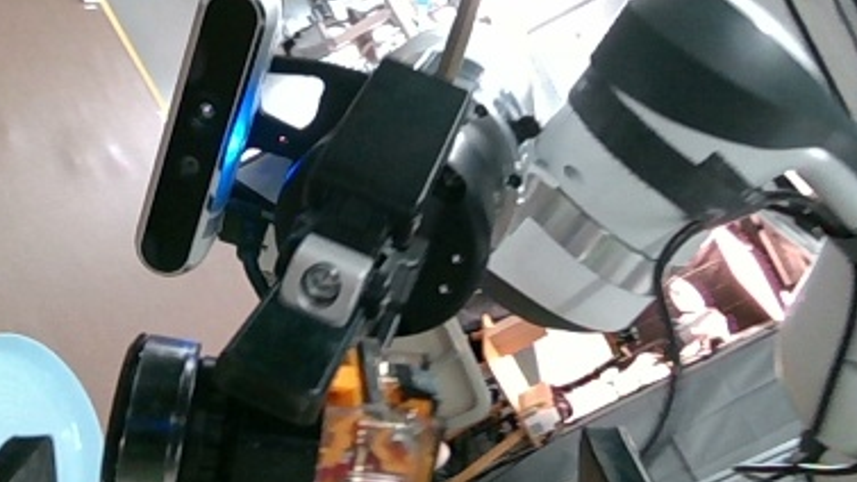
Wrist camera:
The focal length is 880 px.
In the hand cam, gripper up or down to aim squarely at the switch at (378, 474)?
Down
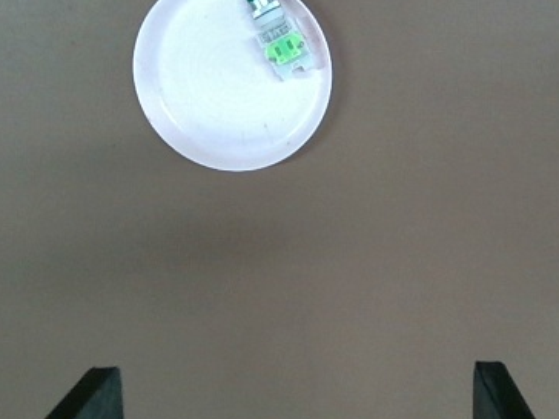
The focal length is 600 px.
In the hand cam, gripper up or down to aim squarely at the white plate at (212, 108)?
Up
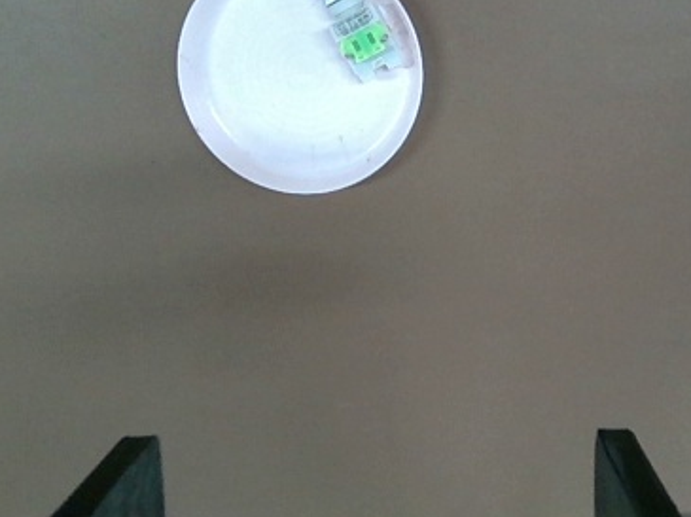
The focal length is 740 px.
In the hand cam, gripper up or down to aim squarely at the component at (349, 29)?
Up
